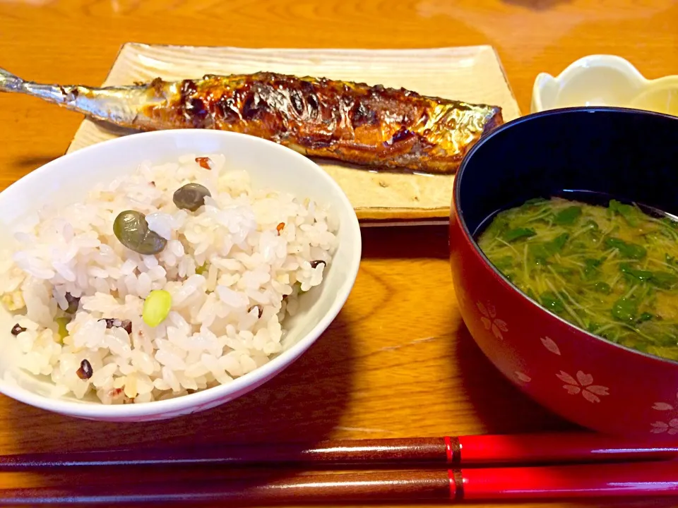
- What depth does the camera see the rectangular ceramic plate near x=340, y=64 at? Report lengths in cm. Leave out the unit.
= 40.3
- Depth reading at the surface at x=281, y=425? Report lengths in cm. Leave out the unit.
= 25.9
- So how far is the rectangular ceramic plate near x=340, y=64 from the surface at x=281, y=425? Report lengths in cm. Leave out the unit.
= 21.1
